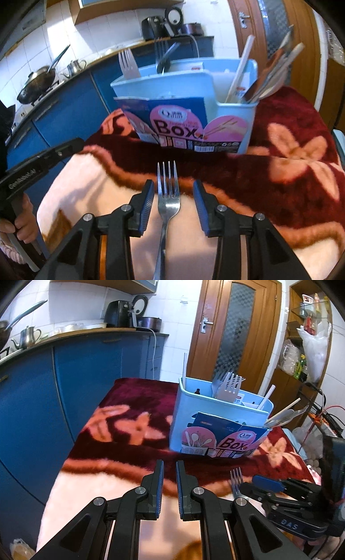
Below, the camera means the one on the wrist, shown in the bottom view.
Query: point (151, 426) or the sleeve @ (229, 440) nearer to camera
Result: The sleeve @ (229, 440) is nearer.
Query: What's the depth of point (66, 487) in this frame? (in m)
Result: It's about 0.134m away.
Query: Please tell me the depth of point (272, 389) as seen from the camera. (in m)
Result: Maybe 0.218m.
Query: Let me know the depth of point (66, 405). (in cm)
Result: About 47.0cm.
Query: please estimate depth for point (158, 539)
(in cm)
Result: Maybe 11.1cm.
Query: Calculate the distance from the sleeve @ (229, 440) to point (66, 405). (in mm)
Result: About 634mm.
